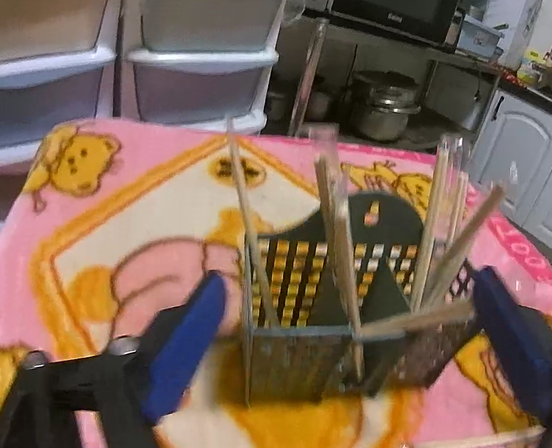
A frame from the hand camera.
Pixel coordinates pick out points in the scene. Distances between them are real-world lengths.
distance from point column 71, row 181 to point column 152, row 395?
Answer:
45.9 cm
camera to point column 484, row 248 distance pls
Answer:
47.4 cm
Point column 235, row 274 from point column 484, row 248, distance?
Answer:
37.6 cm
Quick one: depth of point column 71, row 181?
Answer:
43.6 cm
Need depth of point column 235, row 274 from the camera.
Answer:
36.8 cm
